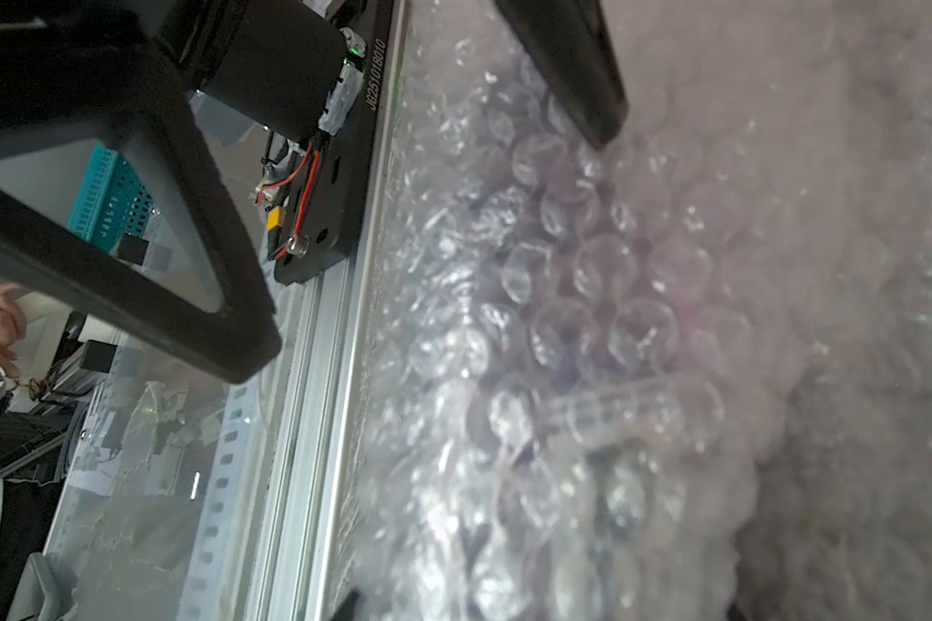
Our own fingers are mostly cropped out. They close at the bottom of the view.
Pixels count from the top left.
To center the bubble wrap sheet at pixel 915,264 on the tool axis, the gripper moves 6 cm right and 6 cm up.
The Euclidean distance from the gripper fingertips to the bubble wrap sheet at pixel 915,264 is 8 cm.
